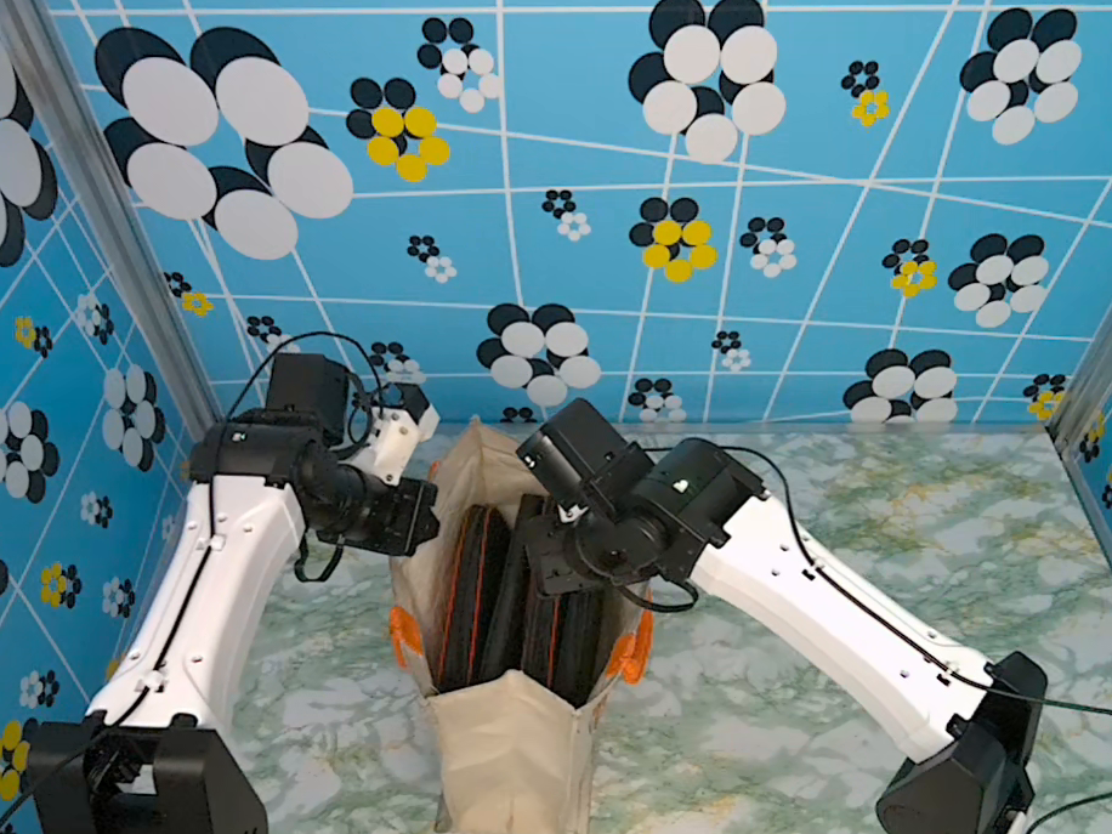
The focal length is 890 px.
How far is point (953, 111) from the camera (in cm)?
92.8
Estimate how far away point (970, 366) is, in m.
1.189
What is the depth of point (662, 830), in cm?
88.2
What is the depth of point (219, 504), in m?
0.557
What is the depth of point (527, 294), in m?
1.114
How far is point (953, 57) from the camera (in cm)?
88.9
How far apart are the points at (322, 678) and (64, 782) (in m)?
0.556
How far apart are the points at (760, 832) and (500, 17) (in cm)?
83.5
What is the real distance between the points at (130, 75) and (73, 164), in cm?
11.3
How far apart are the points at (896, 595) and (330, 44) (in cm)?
85.4
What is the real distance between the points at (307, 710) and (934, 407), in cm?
90.8
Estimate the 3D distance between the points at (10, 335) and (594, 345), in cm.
64.9
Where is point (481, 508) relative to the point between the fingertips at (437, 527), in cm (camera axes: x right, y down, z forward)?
3.2, -1.8, 8.2
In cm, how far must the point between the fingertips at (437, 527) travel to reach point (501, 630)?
11.5
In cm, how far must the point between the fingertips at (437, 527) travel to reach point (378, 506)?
12.3
